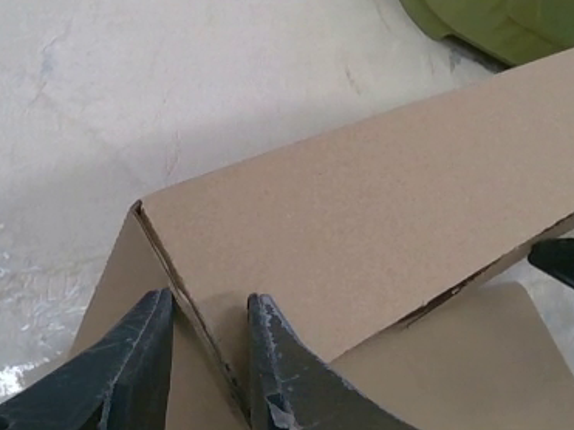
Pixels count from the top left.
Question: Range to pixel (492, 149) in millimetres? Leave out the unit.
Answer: 221

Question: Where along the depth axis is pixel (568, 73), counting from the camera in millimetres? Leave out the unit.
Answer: 264

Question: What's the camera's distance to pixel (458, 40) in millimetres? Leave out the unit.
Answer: 537

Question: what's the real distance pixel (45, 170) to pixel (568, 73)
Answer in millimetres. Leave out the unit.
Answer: 263

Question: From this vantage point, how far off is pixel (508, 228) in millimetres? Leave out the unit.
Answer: 207

